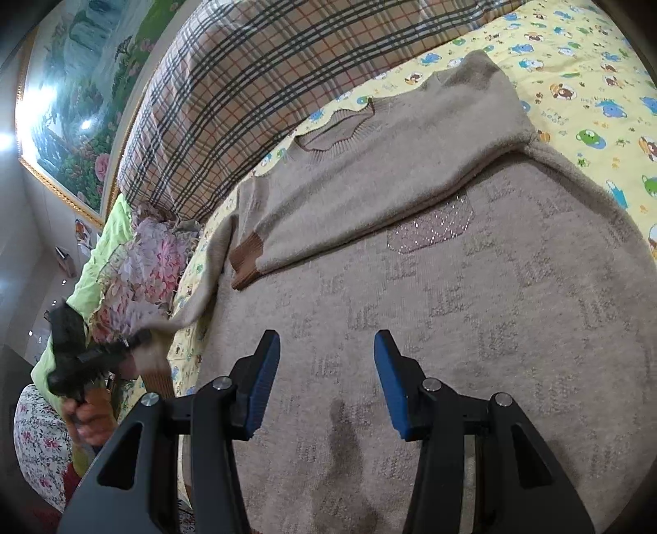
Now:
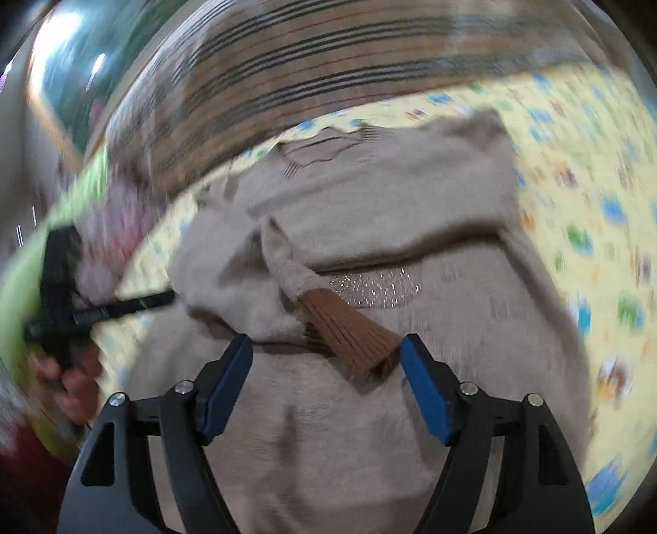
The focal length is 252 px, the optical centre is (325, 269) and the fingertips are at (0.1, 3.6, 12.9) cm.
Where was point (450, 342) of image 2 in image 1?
[516, 248]
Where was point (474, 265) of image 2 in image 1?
[512, 181]
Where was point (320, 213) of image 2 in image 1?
[358, 182]
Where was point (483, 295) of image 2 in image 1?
[530, 202]
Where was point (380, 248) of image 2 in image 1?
[426, 191]
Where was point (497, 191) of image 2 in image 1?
[510, 116]
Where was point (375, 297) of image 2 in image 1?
[434, 233]
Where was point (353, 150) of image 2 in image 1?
[368, 123]
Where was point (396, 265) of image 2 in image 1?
[444, 201]
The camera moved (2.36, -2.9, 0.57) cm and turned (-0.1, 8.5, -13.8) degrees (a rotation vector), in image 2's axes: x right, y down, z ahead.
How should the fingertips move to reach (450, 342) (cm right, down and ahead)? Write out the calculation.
Match in image 1: (516, 248)
Lens distortion: large, but it mostly cancels out here
Without the rotation = (516, 248) rotated by (0.1, -8.5, 13.8) degrees = (463, 287)
Parallax in y = 287 - 342 = -55 px
Pixels from centre = 287 - 269 = 18 px
Depth = (focal length · move down - pixels from centre · move ahead) / parallax = (252 · (-2.9) - 18 · 0.57) / (-55) = (-730.8 - 10.26) / (-55) = -741.06 / (-55) = 13.5 cm
Right of the camera ≈ 7.6 cm
Down from the camera ≈ 4.4 cm
From the fingertips = (right, down, depth) - fingertips = (7.6, 4.4, 13.5) - (0.1, 3.6, 12.9) = (7.5, 0.8, 0.6) cm
Between the fingers? no
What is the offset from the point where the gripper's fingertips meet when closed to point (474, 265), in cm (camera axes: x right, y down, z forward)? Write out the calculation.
Match in image 1: (512, 181)
Lens distortion: too large to triangulate
Depth by eye ≈ 14.8 cm
Right of the camera ≈ 10.0 cm
Down from the camera ≈ -0.3 cm
From the fingertips = (right, down, depth) - fingertips = (10.0, -0.3, 14.8) - (0.1, 3.6, 12.9) = (9.9, -3.9, 1.9) cm
Between the fingers? no
